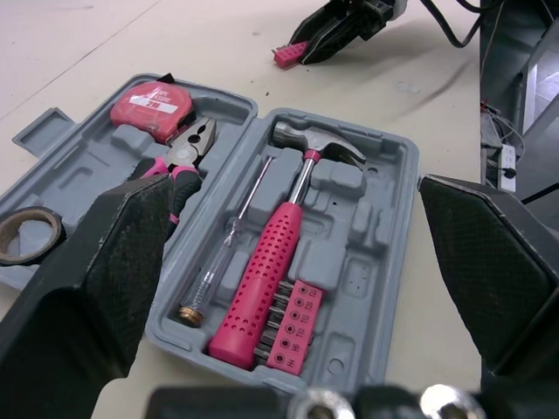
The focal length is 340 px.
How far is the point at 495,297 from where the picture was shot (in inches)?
2.59

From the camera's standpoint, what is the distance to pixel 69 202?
9.07 inches

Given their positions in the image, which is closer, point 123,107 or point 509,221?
point 509,221

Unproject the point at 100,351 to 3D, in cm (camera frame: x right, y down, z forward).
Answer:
(-3.4, 2.6, 6.3)

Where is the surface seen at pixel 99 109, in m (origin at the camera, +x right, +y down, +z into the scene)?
(-0.144, -0.079, 0.270)

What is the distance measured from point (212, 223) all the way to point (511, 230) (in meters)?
0.17

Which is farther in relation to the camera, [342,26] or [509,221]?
[342,26]

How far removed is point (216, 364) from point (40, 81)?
1.263 feet

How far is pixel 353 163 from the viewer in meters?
0.26

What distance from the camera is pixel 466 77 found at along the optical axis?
37.2 cm

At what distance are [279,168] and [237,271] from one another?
86 mm

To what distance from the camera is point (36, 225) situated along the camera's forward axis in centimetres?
21.4

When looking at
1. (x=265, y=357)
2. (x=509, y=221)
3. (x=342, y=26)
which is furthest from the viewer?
(x=342, y=26)

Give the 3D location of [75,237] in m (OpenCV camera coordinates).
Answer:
(-0.037, 0.005, 0.061)

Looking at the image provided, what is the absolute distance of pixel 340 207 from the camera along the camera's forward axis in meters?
0.23

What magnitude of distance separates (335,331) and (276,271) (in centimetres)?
4.5

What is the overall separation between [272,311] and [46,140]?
245 mm

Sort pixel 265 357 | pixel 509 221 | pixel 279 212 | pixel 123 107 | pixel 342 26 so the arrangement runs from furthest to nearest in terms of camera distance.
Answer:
pixel 342 26, pixel 123 107, pixel 279 212, pixel 265 357, pixel 509 221

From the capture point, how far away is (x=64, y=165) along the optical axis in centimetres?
24.3

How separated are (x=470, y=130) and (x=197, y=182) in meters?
0.25

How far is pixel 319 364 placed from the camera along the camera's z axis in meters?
0.17

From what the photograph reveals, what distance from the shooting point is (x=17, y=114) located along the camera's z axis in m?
0.33
